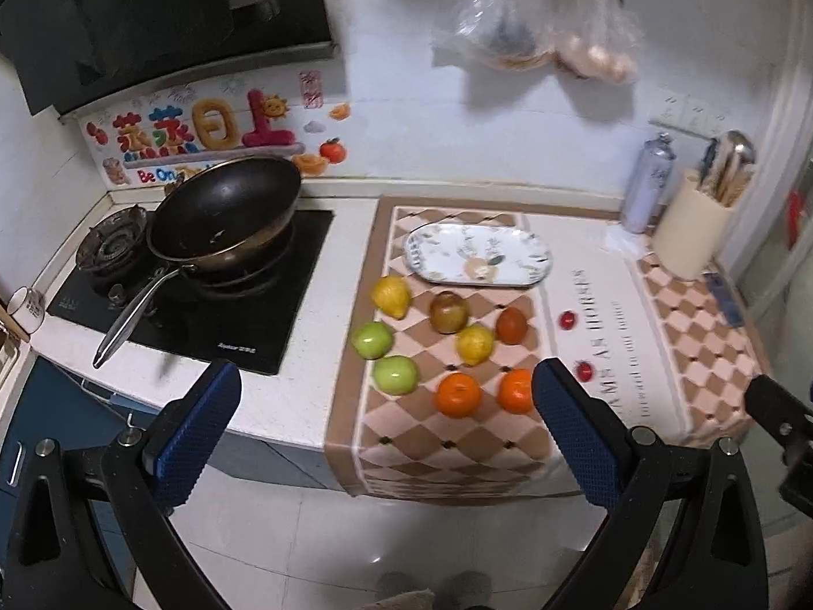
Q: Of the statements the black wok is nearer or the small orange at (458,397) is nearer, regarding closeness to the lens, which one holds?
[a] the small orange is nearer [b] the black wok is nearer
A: [a]
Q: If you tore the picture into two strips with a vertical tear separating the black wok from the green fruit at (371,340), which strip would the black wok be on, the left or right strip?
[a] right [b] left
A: [b]
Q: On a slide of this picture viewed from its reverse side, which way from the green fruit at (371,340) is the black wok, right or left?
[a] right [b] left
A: [a]
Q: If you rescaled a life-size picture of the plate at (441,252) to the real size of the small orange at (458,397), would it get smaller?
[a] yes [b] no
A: [a]
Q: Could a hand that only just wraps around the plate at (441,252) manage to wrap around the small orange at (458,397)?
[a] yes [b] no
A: [a]
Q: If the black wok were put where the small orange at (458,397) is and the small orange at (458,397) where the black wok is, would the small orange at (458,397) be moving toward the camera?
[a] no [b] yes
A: [a]
